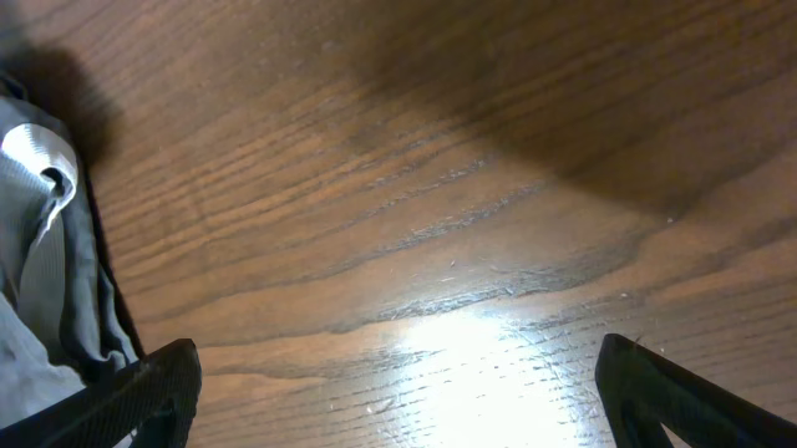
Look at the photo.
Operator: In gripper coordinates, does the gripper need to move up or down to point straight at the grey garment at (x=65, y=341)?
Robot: down
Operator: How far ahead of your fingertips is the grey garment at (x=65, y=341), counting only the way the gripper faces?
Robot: roughly 10.1cm
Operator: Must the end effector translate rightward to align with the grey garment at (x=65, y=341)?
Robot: no
